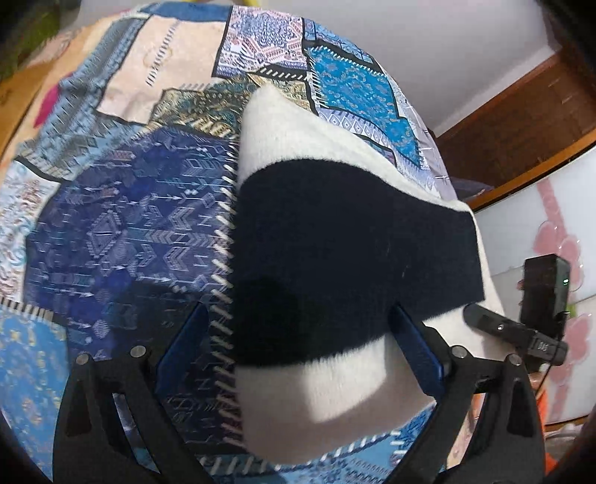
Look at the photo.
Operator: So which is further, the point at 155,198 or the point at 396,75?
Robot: The point at 396,75 is farther.
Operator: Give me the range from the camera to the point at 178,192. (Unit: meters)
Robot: Close to 0.144 m.
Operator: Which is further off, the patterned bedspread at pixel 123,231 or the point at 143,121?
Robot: I'd go with the point at 143,121.
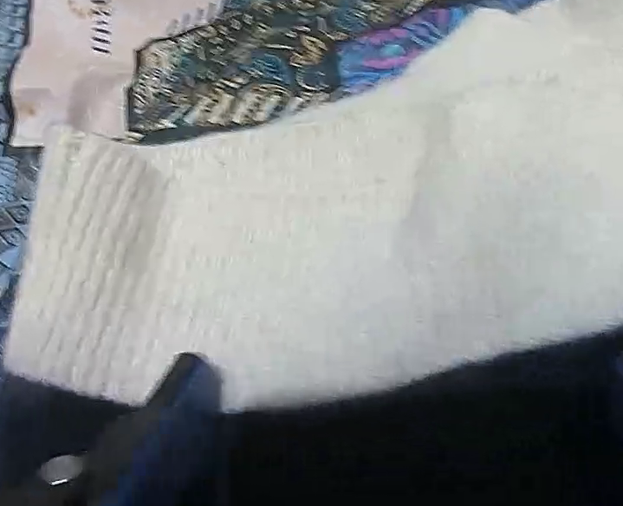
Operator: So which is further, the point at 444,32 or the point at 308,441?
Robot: The point at 444,32 is farther.
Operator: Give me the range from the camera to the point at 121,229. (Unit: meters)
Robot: Close to 0.142 m.
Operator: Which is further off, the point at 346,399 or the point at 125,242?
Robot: I'd go with the point at 125,242.
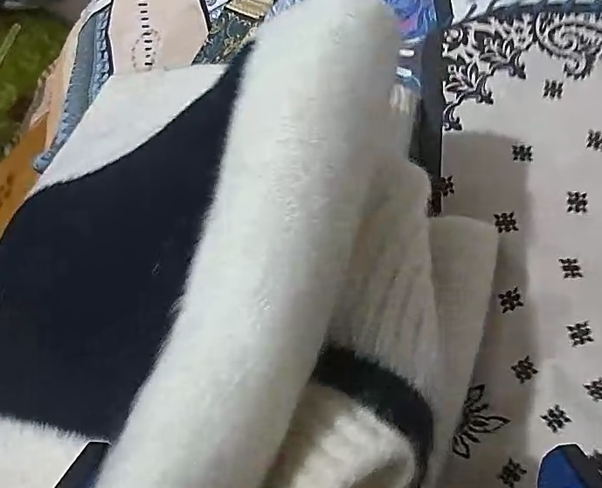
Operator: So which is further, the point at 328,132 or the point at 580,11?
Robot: The point at 580,11 is farther.
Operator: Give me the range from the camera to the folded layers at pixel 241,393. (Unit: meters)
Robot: Close to 0.078 m.
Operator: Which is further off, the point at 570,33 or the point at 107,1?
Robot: I'd go with the point at 107,1.
